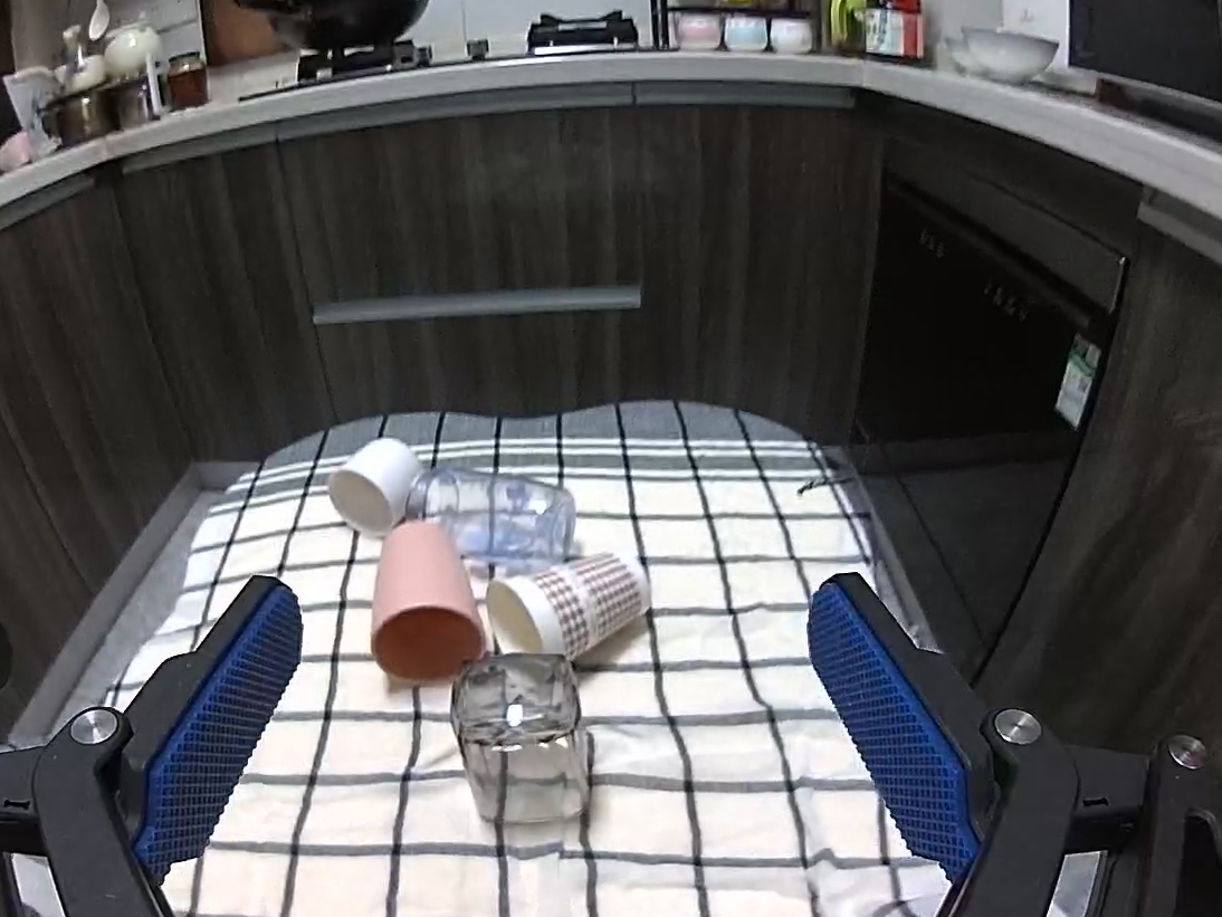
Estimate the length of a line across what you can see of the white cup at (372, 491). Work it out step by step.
Physical size ≈ 8.3 cm
Edges: (344, 518), (414, 453)
Size in the image = √((414 - 344)² + (518 - 453)²) = 96 px
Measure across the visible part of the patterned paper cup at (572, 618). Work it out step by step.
Physical size ≈ 5.8 cm
Edges: (560, 565), (581, 653)
Size in the image = √((581 - 560)² + (653 - 565)²) = 90 px
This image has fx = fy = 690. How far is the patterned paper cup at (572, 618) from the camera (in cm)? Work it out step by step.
Depth = focal length × physical size / size in the image = 690 × 5.8 / 90 = 44.5 cm
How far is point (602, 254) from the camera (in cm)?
111.9
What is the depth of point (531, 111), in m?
1.006
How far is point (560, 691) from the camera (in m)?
0.317
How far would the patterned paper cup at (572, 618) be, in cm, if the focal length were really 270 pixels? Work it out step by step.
Depth = focal length × physical size / size in the image = 270 × 5.8 / 90 = 17.4 cm
